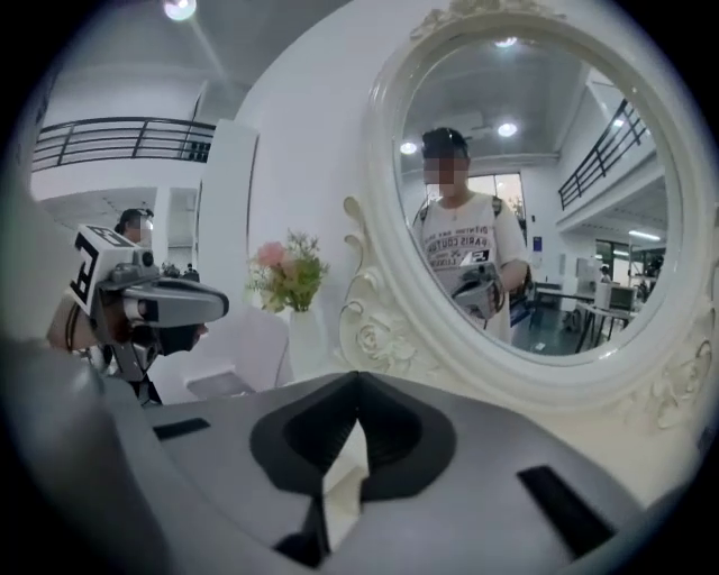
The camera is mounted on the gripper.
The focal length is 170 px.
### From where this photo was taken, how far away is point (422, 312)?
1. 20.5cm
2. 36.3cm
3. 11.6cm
1

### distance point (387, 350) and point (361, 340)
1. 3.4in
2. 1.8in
2

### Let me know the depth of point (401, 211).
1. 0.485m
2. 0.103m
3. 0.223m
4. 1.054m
3

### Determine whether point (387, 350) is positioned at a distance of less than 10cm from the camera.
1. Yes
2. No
2

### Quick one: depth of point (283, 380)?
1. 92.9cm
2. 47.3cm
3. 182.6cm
2

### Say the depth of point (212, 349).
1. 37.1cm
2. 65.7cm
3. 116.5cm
2

